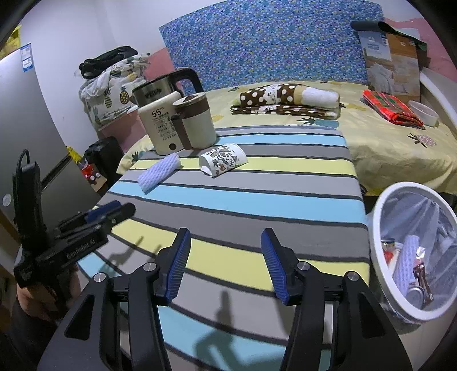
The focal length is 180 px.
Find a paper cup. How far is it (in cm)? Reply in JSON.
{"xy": [222, 159], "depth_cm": 33.9}
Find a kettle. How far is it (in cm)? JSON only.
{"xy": [160, 86], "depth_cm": 38.7}
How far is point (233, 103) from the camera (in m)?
0.80
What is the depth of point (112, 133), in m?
1.13
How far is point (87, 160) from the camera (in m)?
1.01
